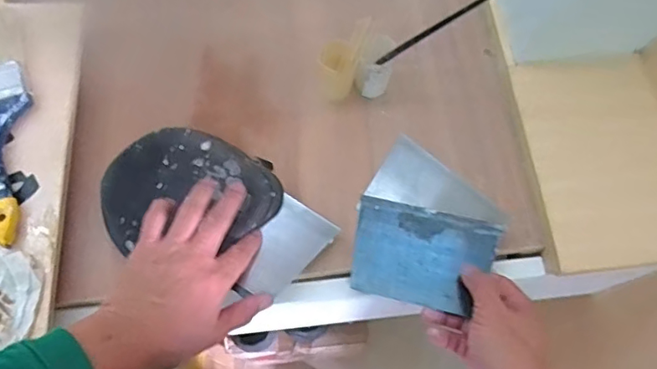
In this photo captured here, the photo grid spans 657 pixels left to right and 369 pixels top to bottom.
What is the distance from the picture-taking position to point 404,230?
56.2 cm

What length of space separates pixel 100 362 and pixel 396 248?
0.965 feet

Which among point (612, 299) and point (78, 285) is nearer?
point (78, 285)

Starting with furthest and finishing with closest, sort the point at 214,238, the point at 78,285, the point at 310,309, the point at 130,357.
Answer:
1. the point at 310,309
2. the point at 78,285
3. the point at 214,238
4. the point at 130,357

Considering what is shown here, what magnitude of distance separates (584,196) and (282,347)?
25.90 inches

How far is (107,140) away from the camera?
58.6 centimetres

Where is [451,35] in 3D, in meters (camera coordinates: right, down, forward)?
(0.142, -0.172, 0.651)

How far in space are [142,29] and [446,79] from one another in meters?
0.351

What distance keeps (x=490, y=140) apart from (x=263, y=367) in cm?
87.2

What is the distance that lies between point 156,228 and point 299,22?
309 millimetres

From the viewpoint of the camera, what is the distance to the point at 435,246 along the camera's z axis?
55.2 centimetres

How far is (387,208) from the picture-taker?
571 mm

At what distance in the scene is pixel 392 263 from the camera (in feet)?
1.801

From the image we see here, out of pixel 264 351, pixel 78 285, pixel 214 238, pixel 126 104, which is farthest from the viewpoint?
pixel 264 351

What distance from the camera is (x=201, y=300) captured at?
431mm

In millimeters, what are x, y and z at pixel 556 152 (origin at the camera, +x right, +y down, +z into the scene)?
(235, -33, 580)

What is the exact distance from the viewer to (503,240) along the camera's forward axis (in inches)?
22.39

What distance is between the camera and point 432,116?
61.9cm

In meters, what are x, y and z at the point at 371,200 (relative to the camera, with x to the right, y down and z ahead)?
(0.044, 0.017, 0.573)

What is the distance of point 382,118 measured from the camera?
609 mm

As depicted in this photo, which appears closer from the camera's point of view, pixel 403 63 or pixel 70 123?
pixel 70 123

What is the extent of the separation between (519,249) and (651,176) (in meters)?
0.151

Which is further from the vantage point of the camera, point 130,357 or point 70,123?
point 70,123
